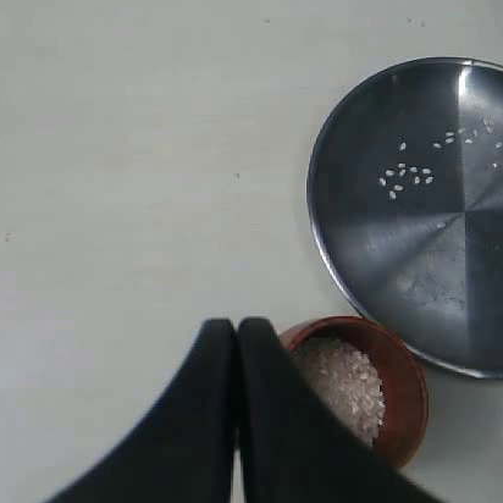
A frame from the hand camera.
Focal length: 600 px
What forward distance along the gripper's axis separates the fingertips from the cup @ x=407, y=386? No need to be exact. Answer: 13 cm
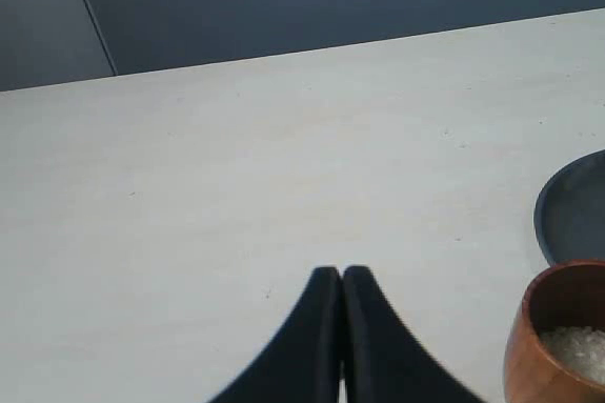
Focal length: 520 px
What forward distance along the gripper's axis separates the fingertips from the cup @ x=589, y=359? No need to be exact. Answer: 10 cm
